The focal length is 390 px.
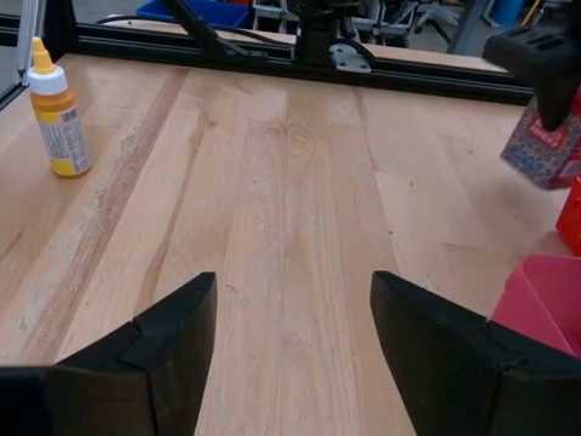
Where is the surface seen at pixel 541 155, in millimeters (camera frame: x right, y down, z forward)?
(241, -60, 398)

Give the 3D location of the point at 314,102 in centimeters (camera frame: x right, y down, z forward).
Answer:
(3.0, -15.4, 52.7)

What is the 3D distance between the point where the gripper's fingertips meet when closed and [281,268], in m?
0.200

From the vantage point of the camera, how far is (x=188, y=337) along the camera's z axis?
74mm

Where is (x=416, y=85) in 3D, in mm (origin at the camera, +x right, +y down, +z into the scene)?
(181, -192, 584)

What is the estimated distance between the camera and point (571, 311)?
0.288 m

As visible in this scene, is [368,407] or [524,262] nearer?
[368,407]

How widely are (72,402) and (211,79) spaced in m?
0.553

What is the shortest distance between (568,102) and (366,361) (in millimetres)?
280

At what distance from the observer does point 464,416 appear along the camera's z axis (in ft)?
0.228

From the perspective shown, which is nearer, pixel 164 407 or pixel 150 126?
pixel 164 407

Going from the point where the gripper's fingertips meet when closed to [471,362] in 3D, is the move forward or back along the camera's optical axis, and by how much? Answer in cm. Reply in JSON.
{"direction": "back", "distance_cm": 4.2}

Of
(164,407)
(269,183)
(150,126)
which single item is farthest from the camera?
(150,126)

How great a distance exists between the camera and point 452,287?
0.322 metres

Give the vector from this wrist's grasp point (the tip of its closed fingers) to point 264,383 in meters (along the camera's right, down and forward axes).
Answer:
(-0.017, 0.082, 0.129)

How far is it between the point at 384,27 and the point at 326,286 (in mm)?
2020

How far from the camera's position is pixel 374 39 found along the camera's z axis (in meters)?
2.045

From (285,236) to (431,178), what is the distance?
19.1 cm

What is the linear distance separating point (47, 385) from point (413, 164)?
451 millimetres

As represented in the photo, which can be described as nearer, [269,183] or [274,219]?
[274,219]

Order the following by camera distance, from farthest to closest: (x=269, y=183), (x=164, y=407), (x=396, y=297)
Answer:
(x=269, y=183), (x=396, y=297), (x=164, y=407)

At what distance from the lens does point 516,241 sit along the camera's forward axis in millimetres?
375

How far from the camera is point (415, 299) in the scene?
0.087 metres

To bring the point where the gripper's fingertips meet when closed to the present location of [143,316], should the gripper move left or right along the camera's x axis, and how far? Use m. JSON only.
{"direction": "left", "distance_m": 0.029}

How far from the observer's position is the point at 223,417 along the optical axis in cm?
22.0

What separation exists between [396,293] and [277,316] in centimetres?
19.3

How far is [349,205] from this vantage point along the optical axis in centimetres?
37.8
